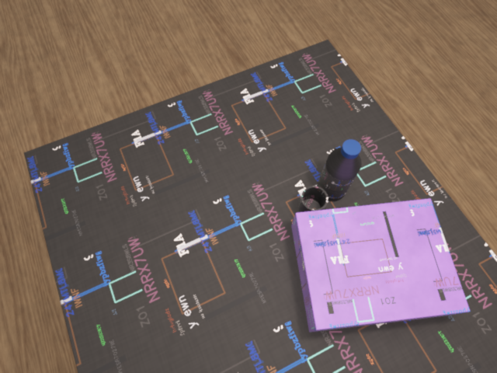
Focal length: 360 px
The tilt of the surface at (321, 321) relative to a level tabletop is 0 degrees.
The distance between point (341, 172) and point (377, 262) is 6.4 in.
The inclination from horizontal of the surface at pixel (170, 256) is 0 degrees.
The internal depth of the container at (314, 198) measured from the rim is 2.1 in.
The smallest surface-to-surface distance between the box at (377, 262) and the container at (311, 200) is 0.2 in.
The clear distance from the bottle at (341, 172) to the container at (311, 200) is 0.5 in.
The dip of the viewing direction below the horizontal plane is 65 degrees.
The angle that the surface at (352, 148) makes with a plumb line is 90 degrees.
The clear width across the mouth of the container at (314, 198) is 1.7 in.
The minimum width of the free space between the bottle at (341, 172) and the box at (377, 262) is 1.6 in.
